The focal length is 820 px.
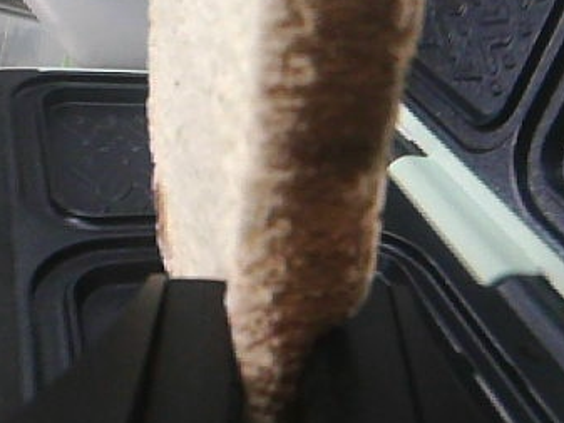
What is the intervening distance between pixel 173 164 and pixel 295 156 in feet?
0.282

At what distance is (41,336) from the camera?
0.230 meters

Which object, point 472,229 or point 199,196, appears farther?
point 472,229

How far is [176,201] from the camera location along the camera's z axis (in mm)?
162

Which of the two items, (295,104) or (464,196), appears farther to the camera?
(464,196)

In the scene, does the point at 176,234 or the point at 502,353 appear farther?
the point at 502,353

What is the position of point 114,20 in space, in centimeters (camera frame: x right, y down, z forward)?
(-26.0, -29.6, 126.6)

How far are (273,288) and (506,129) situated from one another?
23.2 cm

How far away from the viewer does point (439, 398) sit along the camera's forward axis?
0.089 m

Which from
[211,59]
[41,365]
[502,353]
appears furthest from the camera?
[502,353]

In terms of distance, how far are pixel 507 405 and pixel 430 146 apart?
142 millimetres

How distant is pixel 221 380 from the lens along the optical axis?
0.093m

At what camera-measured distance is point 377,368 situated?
93 millimetres

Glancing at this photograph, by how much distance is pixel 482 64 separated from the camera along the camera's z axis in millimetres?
324

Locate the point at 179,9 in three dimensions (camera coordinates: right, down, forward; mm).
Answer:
(-19, -37, 150)

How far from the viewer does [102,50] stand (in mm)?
1250

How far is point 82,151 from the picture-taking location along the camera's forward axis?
306 millimetres

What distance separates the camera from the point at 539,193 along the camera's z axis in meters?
0.287

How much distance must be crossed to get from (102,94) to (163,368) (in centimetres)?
25.9

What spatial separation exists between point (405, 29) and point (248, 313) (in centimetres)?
3.8

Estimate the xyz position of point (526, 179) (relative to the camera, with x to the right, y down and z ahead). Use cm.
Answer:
(8.7, -1.1, 29.3)

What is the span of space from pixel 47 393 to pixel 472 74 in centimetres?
27.5

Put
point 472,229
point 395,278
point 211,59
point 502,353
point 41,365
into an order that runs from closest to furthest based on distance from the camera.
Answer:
point 211,59, point 41,365, point 502,353, point 395,278, point 472,229
